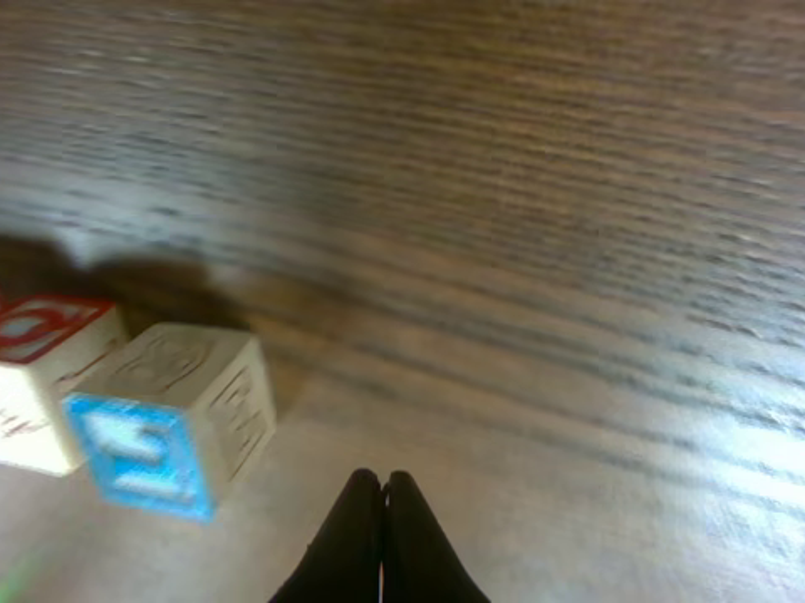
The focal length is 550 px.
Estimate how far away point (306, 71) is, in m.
0.10
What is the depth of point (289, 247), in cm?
11.5
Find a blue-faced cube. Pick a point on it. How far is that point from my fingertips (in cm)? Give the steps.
Where the fingertips would meet: at (378, 499), depth ~ 9.5 cm
Blue-faced cube: at (170, 411), depth ~ 10.7 cm
Ahead = object depth - fingertip depth = 10.7 - 9.5 = 1.2 cm
Right of the fingertips ~ -4.1 cm
Down from the fingertips ~ -1.3 cm
Distance = sqrt(ahead**2 + right**2 + down**2) = sqrt(1.2**2 + (-4.1)**2 + (-1.3)**2) = 4.5 cm
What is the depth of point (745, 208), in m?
0.09
